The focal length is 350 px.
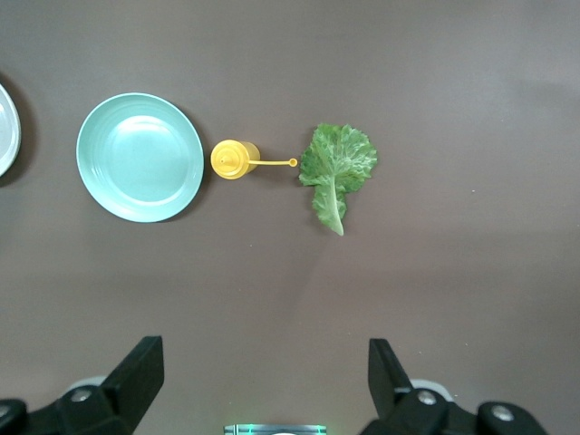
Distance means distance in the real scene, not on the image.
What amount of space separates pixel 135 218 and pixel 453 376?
632 millimetres

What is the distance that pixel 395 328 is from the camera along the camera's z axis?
62.7cm

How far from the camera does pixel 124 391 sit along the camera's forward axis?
116mm

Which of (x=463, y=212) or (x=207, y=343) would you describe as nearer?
(x=463, y=212)

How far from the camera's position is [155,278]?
61.0 centimetres

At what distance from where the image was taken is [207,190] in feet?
1.897

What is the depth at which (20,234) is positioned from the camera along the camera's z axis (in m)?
0.595

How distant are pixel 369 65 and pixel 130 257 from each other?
0.505 metres

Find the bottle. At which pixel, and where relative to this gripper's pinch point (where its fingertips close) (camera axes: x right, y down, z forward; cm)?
[234, 160], offset (-5.8, -12.9, 25.5)

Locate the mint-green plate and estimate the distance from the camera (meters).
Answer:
[140, 157], 0.561 meters

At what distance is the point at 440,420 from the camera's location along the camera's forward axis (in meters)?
0.096

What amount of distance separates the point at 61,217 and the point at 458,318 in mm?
712

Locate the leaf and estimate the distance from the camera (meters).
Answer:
(335, 171), 0.549 meters

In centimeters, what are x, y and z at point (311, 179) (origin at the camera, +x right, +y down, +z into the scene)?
(3.0, -6.2, 55.7)

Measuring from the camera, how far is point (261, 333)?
2.069 feet

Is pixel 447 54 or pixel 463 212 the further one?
pixel 463 212

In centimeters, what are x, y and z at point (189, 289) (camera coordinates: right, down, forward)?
(-18.0, 12.3, 61.4)

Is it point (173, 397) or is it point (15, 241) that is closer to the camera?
point (15, 241)

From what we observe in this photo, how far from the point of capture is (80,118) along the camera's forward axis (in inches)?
21.84

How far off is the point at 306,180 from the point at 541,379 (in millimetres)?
577
